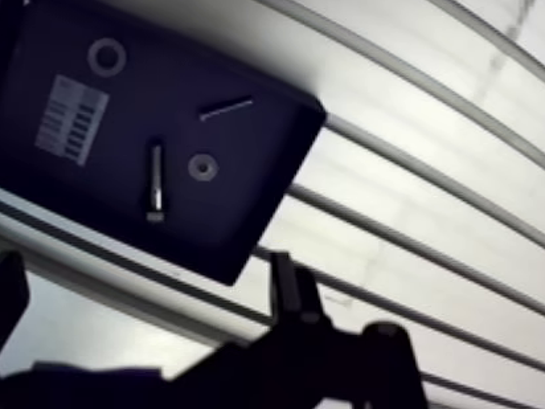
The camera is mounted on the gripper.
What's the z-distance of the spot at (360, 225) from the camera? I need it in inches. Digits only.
13.4

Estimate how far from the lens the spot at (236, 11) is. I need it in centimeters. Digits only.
27.5

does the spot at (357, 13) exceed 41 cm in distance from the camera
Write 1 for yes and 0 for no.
0

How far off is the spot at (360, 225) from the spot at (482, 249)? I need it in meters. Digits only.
0.097

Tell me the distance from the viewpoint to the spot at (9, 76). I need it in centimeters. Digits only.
27.6

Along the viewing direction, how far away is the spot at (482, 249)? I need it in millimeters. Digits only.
349

